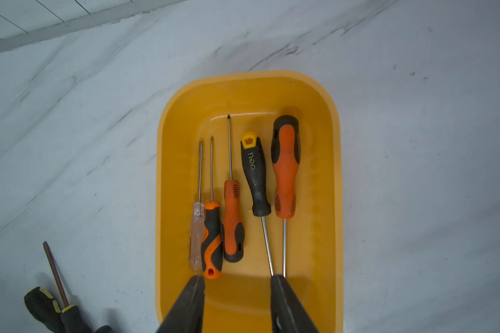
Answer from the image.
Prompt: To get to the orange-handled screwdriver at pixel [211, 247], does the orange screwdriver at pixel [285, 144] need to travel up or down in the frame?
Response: down

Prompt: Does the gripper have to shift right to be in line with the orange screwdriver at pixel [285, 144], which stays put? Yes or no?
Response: Yes

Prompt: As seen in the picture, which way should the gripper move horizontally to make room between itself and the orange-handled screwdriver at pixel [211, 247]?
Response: right

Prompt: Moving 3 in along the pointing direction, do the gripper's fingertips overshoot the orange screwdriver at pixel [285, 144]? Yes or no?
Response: No

